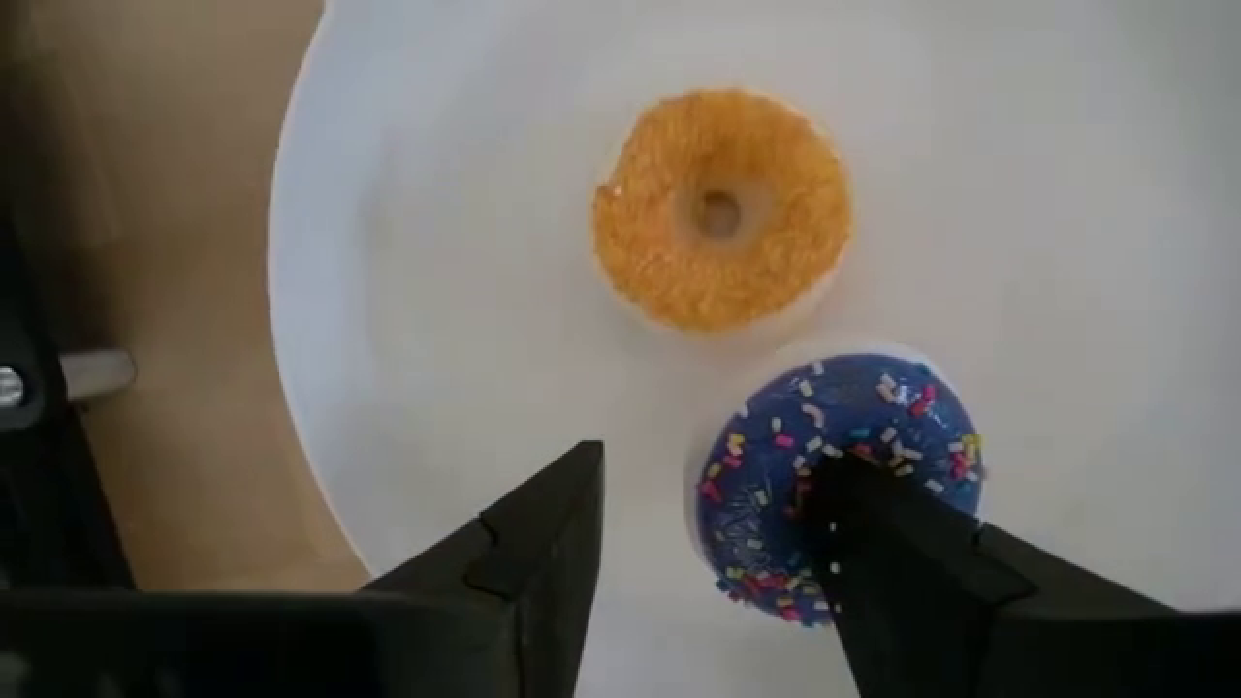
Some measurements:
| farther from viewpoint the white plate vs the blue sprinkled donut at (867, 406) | white plate |
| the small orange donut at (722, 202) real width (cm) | 4.2 |
